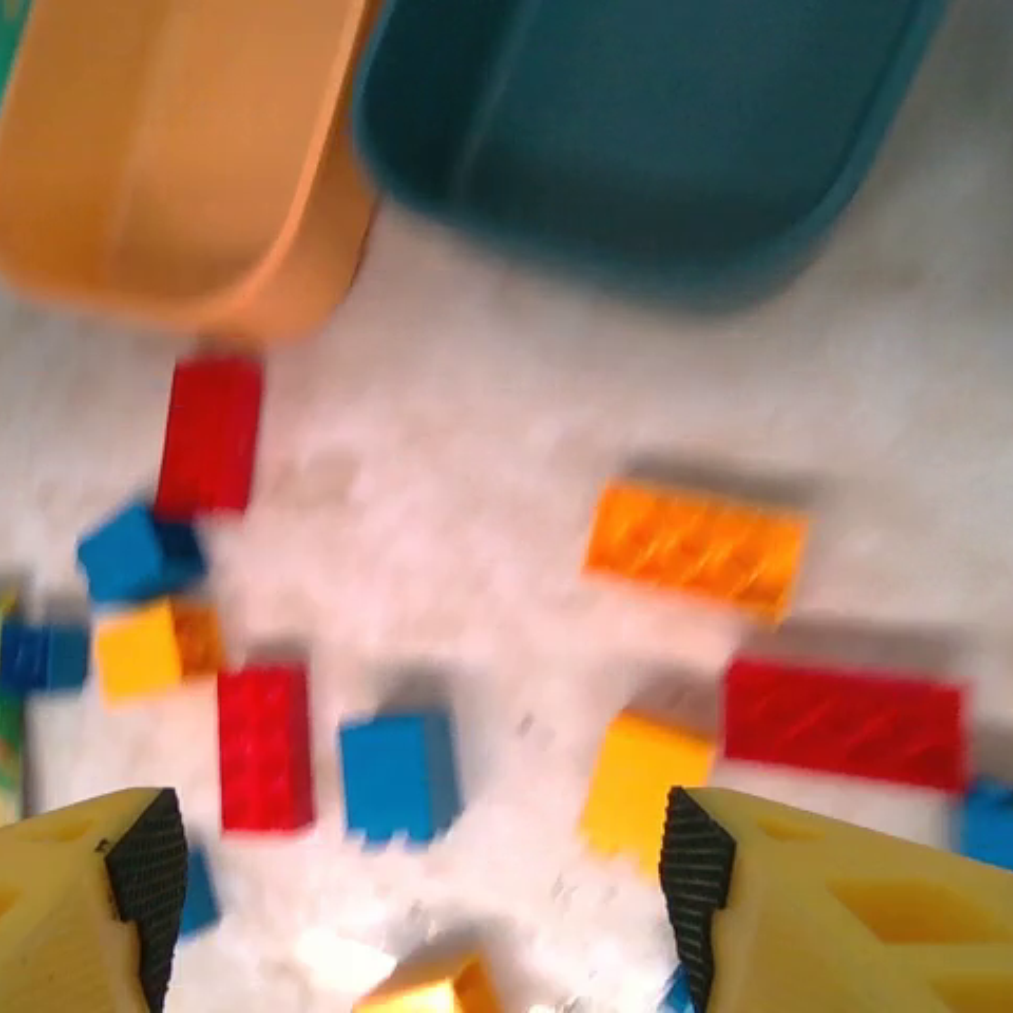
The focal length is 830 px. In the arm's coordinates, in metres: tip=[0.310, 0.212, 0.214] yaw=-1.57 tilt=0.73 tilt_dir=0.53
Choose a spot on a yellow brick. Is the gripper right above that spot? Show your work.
Yellow brick: at (646, 758)
Spot straight below the gripper: (667, 710)
Error right in the picture ~ -0.003 m
Error up in the picture ~ -0.013 m
Picture right, in the arm's axes = (cos(yaw), sin(yaw)) = (cos(-1.57), sin(-1.57)) = (0.001, -1.000)
Picture up, in the arm's axes = (-sin(yaw), cos(yaw)) = (1.000, 0.001)
Move = error right * picture right + error up * picture up = -0.003 * (0.001, -1.000) + (-0.013) * (1.000, 0.001) = (-0.013, 0.003) m
Target = tip + move = (0.310, 0.212) + (-0.013, 0.003) = (0.297, 0.215) m
Length of the move = sqrt((-0.013)**2 + 0.003**2) = 0.013 m
Lined up (within 0.02 m)? 0.013 < 0.02, so yes
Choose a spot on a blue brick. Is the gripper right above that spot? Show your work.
Blue brick: at (399, 769)
Spot straight below the gripper: (667, 710)
Error right in the picture ~ -0.084 m
Error up in the picture ~ -0.020 m
Picture right, in the arm's axes = (cos(yaw), sin(yaw)) = (cos(-1.57), sin(-1.57)) = (0.001, -1.000)
Picture up, in the arm's axes = (-sin(yaw), cos(yaw)) = (1.000, 0.001)
Move = error right * picture right + error up * picture up = -0.084 * (0.001, -1.000) + (-0.020) * (1.000, 0.001) = (-0.020, 0.084) m
Target = tip + move = (0.310, 0.212) + (-0.020, 0.084) = (0.290, 0.296) m
Length of the move = sqrt((-0.020)**2 + 0.084**2) = 0.086 m
Lined up (within 0.02 m)? 0.086 >= 0.02, so no
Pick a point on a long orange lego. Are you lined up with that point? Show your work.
Long orange lego: at (680, 539)
Spot straight below the gripper: (667, 710)
Error right in the picture ~ 0.009 m
Error up in the picture ~ 0.054 m
Picture right, in the arm's axes = (cos(yaw), sin(yaw)) = (cos(-1.57), sin(-1.57)) = (0.001, -1.000)
Picture up, in the arm's axes = (-sin(yaw), cos(yaw)) = (1.000, 0.001)
Move = error right * picture right + error up * picture up = 0.009 * (0.001, -1.000) + 0.054 * (1.000, 0.001) = (0.054, -0.009) m
Target = tip + move = (0.310, 0.212) + (0.054, -0.009) = (0.364, 0.203) m
Length of the move = sqrt(0.054**2 + (-0.009)**2) = 0.055 m
Lined up (within 0.02 m)? 0.055 >= 0.02, so no
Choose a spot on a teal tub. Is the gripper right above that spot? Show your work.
Teal tub: at (670, 148)
Spot straight below the gripper: (667, 710)
Error right in the picture ~ 0.011 m
Error up in the picture ~ 0.197 m
Picture right, in the arm's axes = (cos(yaw), sin(yaw)) = (cos(-1.57), sin(-1.57)) = (0.001, -1.000)
Picture up, in the arm's axes = (-sin(yaw), cos(yaw)) = (1.000, 0.001)
Move = error right * picture right + error up * picture up = 0.011 * (0.001, -1.000) + 0.197 * (1.000, 0.001) = (0.197, -0.011) m
Target = tip + move = (0.310, 0.212) + (0.197, -0.011) = (0.507, 0.201) m
Length of the move = sqrt(0.197**2 + (-0.011)**2) = 0.197 m
Lined up (within 0.02 m)? 0.197 >= 0.02, so no
